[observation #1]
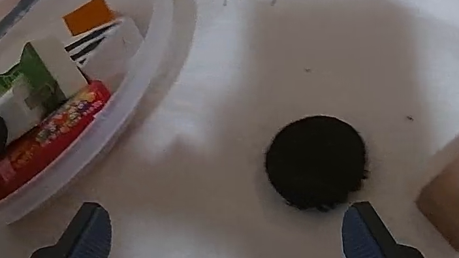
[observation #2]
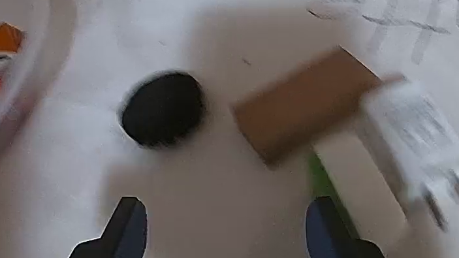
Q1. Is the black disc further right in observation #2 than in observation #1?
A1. no

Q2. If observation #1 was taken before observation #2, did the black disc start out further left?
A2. no

